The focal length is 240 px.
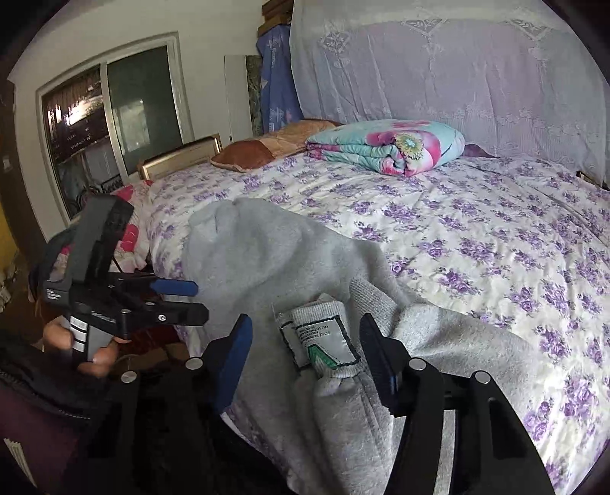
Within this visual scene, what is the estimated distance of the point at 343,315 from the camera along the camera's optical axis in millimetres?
209

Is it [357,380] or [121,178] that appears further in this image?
[121,178]

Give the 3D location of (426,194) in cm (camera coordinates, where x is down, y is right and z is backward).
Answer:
(-14.4, 26.9, -46.2)

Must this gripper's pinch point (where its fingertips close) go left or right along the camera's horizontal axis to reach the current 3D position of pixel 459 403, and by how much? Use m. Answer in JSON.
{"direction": "right", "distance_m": 0.053}

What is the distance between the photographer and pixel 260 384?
0.173m

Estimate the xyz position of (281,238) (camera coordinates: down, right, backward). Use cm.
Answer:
(-2.6, -3.2, -30.0)

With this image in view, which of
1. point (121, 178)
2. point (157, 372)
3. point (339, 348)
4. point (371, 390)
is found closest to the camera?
point (157, 372)

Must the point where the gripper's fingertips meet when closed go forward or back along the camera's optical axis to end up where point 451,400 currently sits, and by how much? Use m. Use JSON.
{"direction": "back", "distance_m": 0.069}

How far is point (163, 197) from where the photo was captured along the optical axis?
65.8cm

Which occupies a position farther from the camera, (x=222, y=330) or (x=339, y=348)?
(x=222, y=330)

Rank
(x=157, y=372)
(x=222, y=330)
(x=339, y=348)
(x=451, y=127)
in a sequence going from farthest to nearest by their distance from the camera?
(x=451, y=127) → (x=222, y=330) → (x=339, y=348) → (x=157, y=372)

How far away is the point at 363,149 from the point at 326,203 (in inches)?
11.73

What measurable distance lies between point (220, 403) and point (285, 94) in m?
1.696

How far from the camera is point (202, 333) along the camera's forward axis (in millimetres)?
245

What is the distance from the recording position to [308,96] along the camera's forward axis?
1077 mm

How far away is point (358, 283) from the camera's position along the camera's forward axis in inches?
8.25

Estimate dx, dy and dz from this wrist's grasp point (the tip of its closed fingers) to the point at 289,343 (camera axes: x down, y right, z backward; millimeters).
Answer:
(35, -15, -61)

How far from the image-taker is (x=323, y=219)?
391 millimetres

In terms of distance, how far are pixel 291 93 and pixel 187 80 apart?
81.3 centimetres

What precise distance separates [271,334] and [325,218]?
23.8cm

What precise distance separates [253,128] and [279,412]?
202.1cm

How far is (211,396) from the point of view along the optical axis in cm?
6.3

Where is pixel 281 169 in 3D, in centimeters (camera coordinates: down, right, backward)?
(-28.0, -7.6, -69.1)

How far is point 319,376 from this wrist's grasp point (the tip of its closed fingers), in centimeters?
6.3

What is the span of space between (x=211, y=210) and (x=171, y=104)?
164.4 centimetres

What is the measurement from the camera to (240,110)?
1.568 meters

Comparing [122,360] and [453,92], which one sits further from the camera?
[453,92]
